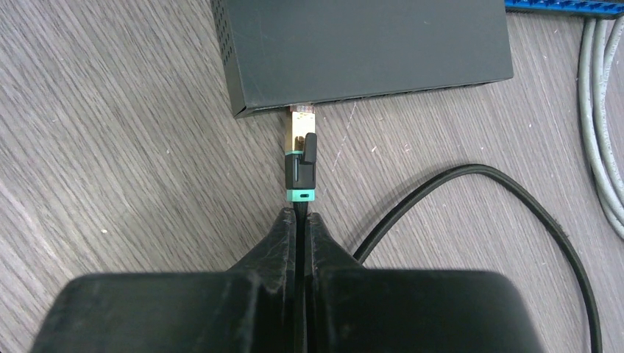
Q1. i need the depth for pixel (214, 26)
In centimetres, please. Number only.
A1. 13.8

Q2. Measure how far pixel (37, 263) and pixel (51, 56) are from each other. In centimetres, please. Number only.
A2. 7.5

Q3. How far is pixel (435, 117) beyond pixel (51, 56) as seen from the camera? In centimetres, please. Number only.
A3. 7.5

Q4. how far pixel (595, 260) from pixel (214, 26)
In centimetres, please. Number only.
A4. 33.5

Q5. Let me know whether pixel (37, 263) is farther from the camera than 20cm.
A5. no

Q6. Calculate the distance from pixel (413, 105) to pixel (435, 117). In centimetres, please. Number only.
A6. 1.8

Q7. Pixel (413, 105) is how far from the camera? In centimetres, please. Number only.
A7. 18.3

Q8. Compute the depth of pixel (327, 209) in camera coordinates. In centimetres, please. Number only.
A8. 16.1

